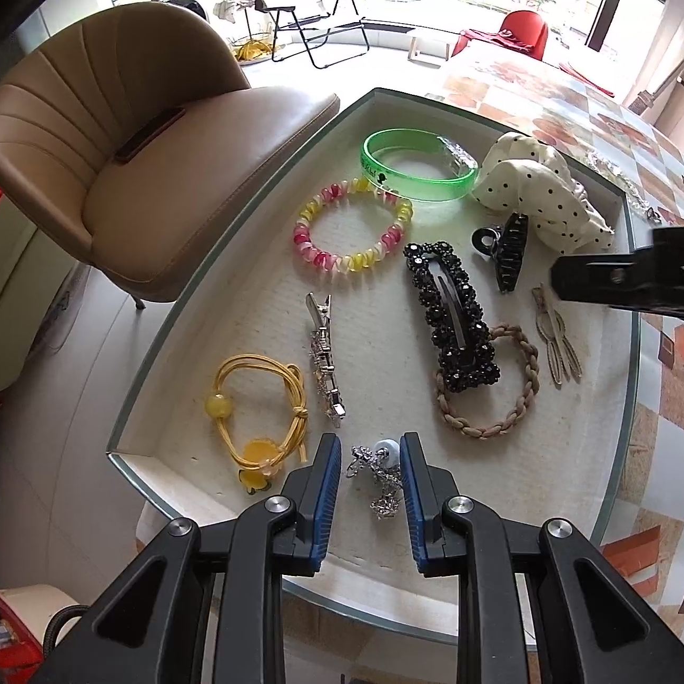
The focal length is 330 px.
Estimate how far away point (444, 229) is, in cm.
17.5
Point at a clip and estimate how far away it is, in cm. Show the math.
Pixel: (321, 343)
Opposite edges: (317, 303), (332, 421)
Apparent span = sqrt((332 - 317)**2 + (421 - 303)**2) = 119 px
True span ~ 5.5 cm
Depth = focal length * true span / apparent span = 330 * 5.5 / 119 = 15.3 cm
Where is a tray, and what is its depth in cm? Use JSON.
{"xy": [558, 464], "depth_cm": 13.9}
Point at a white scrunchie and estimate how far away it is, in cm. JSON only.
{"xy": [524, 176], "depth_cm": 14.3}
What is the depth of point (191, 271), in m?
0.347
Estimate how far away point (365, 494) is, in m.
0.133
